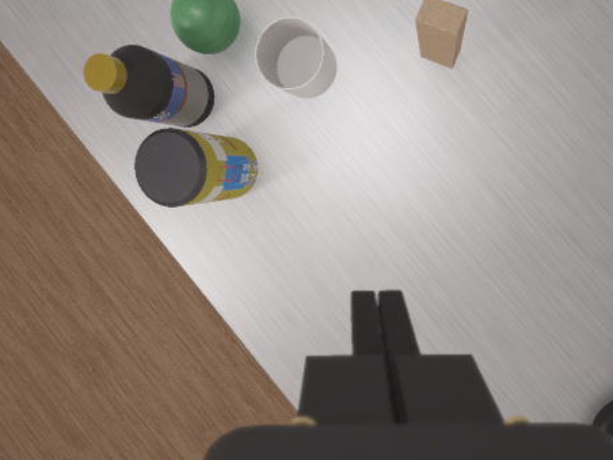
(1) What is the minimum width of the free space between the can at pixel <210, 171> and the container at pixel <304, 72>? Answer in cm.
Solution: 6.9 cm
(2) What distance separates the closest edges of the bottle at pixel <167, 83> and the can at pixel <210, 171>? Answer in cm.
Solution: 2.5 cm
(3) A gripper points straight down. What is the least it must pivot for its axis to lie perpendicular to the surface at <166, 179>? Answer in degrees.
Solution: 0°
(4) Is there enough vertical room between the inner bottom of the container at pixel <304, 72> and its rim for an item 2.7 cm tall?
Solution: yes
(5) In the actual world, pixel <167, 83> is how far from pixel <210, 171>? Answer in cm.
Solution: 9.4 cm
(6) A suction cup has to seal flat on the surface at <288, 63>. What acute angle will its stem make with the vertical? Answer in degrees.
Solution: 0°
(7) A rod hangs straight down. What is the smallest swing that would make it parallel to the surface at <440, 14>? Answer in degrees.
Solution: 90°
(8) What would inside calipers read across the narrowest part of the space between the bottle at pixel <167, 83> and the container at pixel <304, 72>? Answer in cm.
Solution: 7.3 cm
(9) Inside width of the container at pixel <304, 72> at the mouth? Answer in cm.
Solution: 6.1 cm
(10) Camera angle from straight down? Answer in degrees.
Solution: 17°
